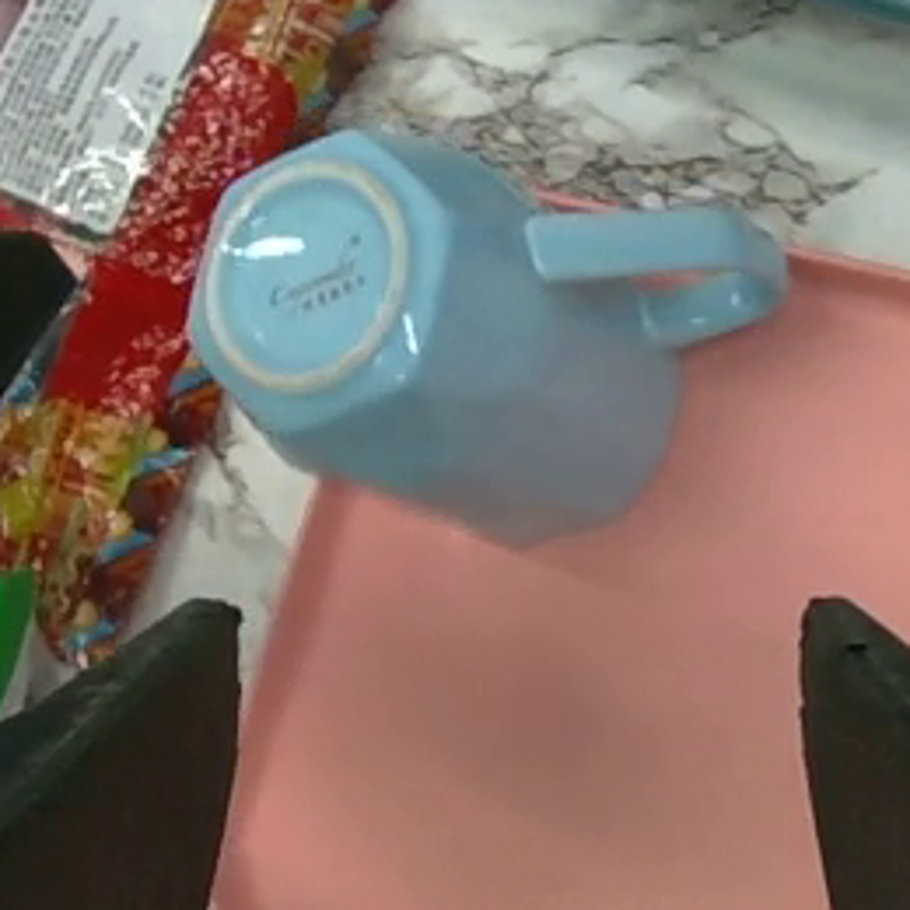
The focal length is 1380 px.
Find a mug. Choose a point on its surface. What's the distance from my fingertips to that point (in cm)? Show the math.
Where the fingertips would meet: pixel (516, 634), depth ≈ 14.9 cm
Mug: pixel (460, 348), depth ≈ 26.5 cm
Forward = object depth − fingertip depth = 26.5 − 14.9 = 11.6 cm
Right of the fingertips ≈ -1.6 cm
Down from the fingertips ≈ -4.0 cm
Straight-line distance = √(forward² + right² + down²) = √(11.6² + (-1.6)² + (-4.0)²) = 12.4 cm
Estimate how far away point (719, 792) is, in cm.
33.4
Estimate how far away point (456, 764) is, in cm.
36.1
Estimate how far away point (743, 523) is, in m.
0.342
